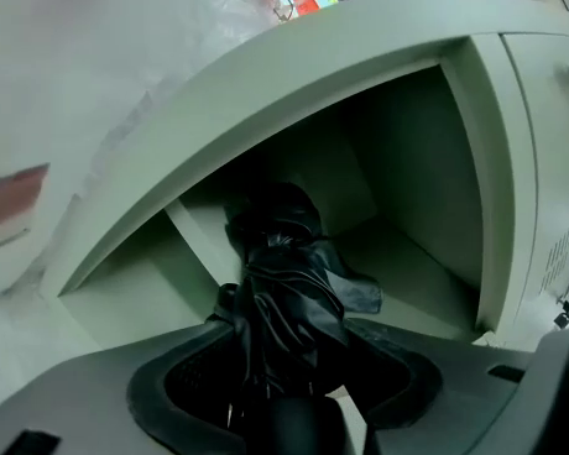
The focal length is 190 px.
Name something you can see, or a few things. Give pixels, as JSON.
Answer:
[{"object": "black folded umbrella", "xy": [281, 275]}]

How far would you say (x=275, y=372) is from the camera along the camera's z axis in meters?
0.090

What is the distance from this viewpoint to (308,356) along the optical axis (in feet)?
0.292

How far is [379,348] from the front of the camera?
6.8 cm

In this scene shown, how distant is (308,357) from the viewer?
0.089 metres
